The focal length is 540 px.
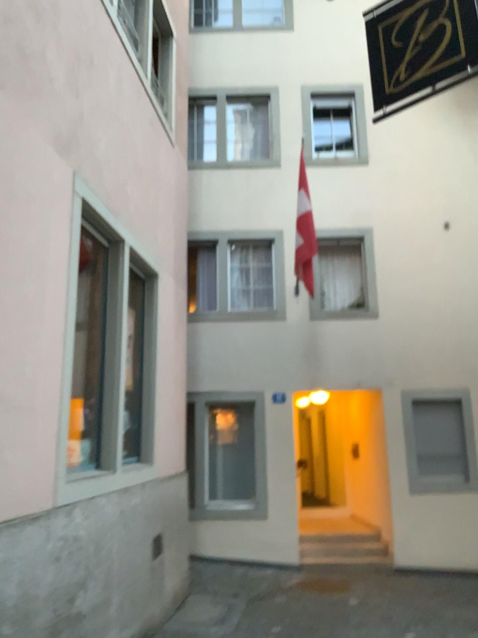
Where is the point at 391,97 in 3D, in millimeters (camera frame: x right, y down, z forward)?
(695, -976, 2447)

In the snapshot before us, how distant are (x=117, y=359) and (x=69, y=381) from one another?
1.47ft

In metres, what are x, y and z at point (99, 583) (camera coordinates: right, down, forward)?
(-1.02, 2.00, 3.97)

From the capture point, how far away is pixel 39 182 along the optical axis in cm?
336

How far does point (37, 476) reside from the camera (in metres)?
3.19

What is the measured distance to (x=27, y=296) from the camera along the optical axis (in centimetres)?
316

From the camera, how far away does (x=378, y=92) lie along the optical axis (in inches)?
97.0

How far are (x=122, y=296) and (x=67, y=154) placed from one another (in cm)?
141

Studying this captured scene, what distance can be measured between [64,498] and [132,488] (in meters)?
1.31

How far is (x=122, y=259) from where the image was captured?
4.88 m

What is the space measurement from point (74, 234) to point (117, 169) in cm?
134

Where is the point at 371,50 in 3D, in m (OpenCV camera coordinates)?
(0.64, -1.26, 2.59)

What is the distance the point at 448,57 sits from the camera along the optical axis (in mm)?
2260

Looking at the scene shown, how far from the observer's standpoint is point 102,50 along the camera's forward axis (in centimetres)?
466

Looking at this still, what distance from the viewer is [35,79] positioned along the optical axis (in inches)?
131

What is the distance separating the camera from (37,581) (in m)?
3.06
